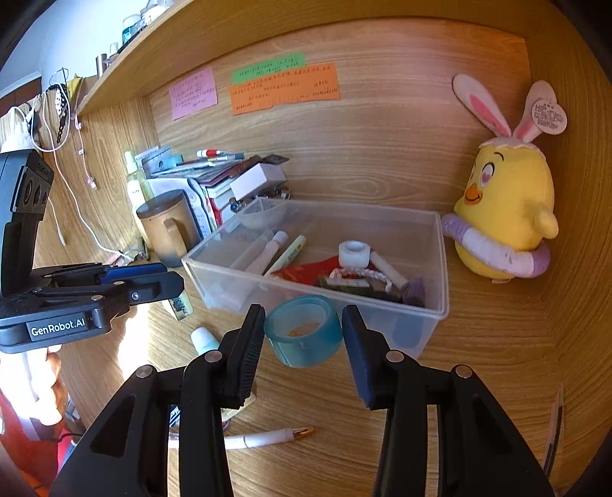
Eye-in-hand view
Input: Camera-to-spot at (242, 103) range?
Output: Roughly 369 mm
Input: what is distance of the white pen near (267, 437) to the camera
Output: Roughly 141 mm
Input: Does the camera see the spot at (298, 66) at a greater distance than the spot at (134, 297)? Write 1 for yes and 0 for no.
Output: 1
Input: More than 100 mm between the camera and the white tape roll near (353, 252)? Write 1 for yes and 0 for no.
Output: 1
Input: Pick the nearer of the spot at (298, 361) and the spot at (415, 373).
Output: The spot at (415, 373)
